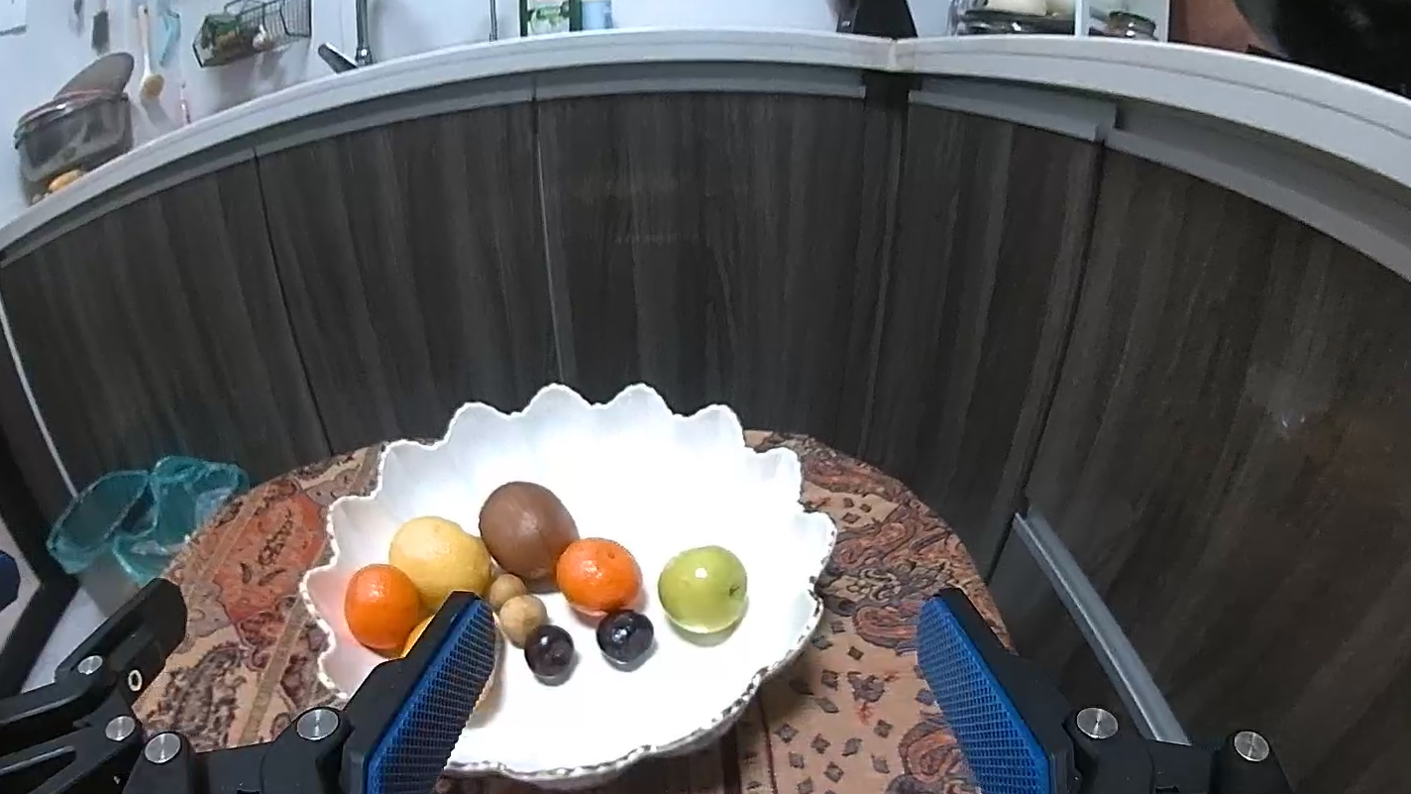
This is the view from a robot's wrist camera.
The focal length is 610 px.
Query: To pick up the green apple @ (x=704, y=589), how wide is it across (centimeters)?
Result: Around 4.7 cm, I'd say.
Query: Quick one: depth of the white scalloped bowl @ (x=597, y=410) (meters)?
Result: Looks like 0.427 m.
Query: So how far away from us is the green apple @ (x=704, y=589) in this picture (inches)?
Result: About 12.1 in.
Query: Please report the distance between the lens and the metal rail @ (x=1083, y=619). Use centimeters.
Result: Estimated at 40.4 cm.
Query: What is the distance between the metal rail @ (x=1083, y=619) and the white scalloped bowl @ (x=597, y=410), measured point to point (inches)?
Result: It's about 16.2 in.
